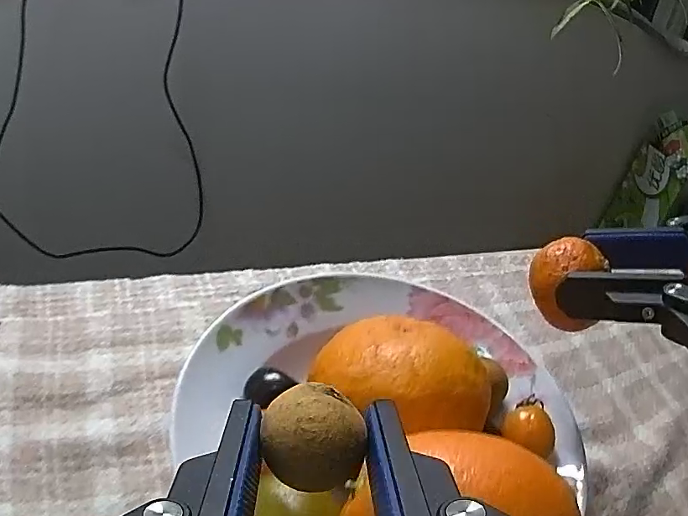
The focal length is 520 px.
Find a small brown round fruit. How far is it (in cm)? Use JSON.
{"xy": [312, 435], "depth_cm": 10.8}
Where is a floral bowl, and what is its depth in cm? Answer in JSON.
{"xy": [279, 328], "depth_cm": 24.1}
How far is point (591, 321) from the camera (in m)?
0.188
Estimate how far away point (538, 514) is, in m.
0.122
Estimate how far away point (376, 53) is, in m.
0.518
